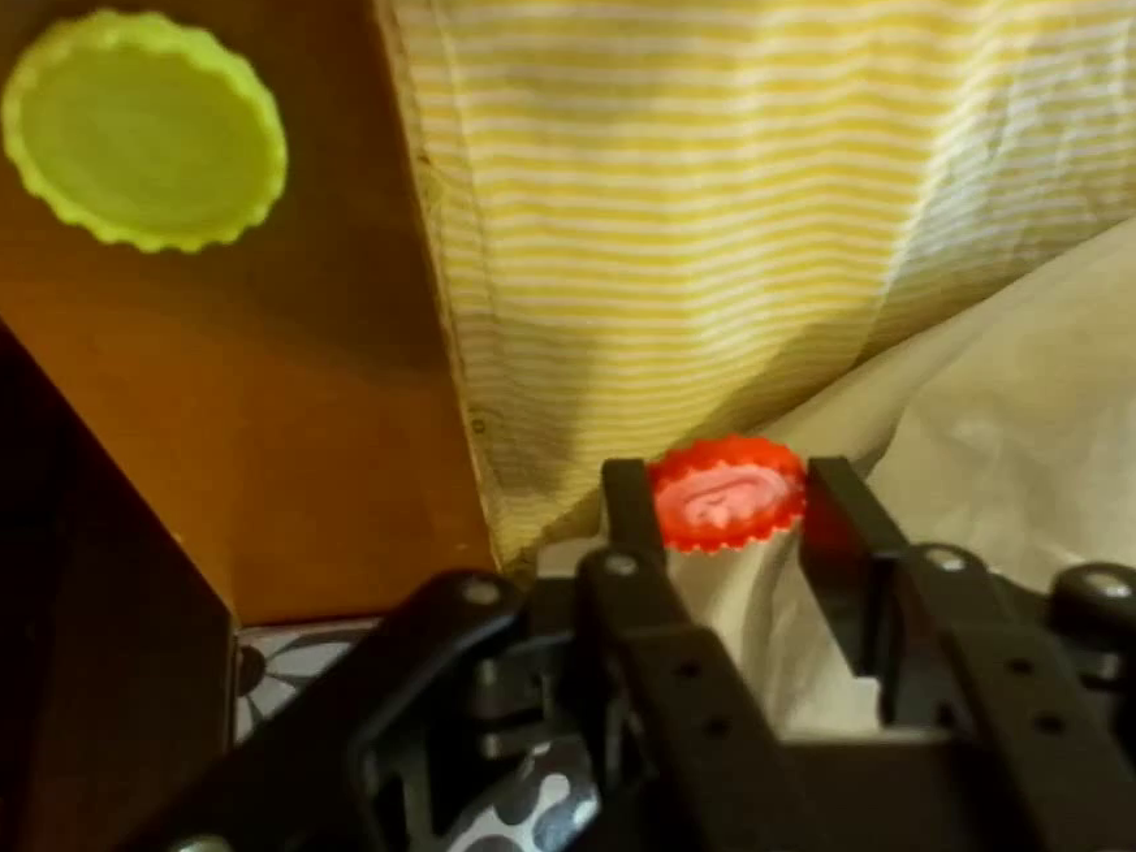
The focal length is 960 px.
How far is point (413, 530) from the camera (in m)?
0.212
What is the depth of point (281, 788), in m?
0.087
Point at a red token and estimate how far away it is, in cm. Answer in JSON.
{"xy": [726, 483], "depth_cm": 16.8}
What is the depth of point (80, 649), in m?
1.039
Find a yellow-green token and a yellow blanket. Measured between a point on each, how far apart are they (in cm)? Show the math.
Yellow-green token: at (142, 128), depth ~ 11.7 cm
Yellow blanket: at (772, 132), depth ~ 27.0 cm
Difference across the image ~ 11.9 cm
Depth difference = 27.0 - 11.7 = 15.3 cm
Distance = sqrt(difference across the image**2 + depth difference**2) = sqrt(11.9**2 + 15.3**2) = 19.4 cm
